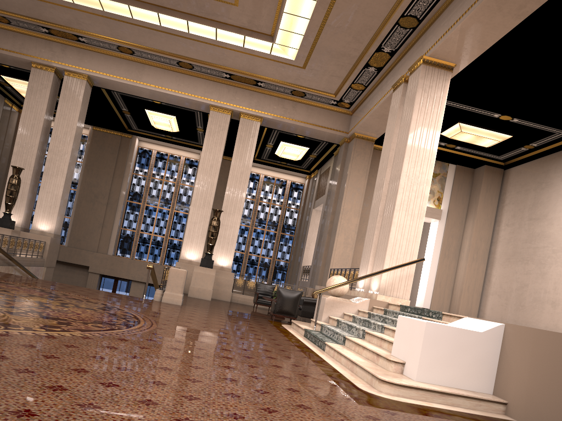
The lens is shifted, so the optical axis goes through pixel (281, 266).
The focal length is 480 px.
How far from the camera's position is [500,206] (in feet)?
55.1

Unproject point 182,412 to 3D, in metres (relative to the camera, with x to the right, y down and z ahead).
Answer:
(-0.62, 0.92, 3.04)

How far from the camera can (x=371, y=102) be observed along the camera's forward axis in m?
14.4

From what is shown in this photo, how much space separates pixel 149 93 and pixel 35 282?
29.6 ft

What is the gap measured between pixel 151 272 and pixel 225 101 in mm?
7539

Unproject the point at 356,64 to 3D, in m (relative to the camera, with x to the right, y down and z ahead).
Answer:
(2.09, -5.58, 13.37)

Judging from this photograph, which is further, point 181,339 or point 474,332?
point 181,339

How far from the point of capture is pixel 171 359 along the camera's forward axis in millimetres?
4611

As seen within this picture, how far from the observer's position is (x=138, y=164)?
23.1 meters

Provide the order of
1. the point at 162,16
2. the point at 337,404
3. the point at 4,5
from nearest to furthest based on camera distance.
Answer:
the point at 337,404 < the point at 162,16 < the point at 4,5

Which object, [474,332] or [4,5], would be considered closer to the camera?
[474,332]

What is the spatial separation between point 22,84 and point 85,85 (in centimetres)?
409

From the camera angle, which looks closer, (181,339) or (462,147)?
(181,339)

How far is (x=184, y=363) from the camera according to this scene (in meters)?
4.58

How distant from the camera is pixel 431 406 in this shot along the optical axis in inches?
189

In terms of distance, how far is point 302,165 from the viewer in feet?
73.6

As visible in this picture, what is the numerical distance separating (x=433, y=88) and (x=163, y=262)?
52.3 ft

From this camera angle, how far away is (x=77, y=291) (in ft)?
31.1

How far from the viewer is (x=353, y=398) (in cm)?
449

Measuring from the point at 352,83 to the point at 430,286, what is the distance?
7.56m

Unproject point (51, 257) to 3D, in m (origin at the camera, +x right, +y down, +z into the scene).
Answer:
(-7.44, -0.26, 15.66)

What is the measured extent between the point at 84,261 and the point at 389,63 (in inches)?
614

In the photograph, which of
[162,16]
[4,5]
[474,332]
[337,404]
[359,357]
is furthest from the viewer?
[4,5]
